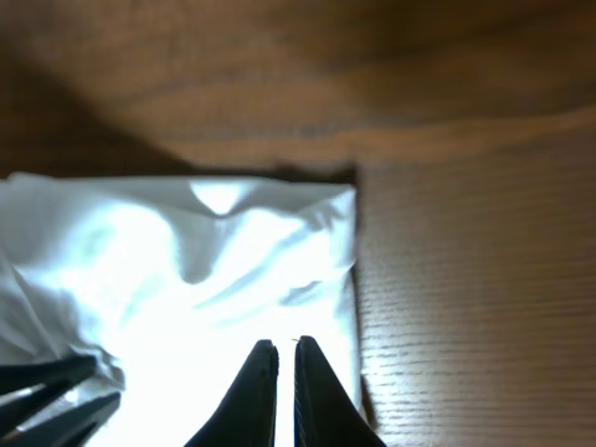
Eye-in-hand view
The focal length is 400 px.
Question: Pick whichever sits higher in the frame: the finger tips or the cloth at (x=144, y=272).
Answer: the cloth at (x=144, y=272)

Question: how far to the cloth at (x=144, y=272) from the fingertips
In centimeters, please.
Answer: 12.2 cm

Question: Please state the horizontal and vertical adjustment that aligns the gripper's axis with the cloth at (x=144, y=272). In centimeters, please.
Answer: left: 6.9 cm / down: 3.2 cm

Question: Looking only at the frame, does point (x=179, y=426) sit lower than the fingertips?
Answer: yes

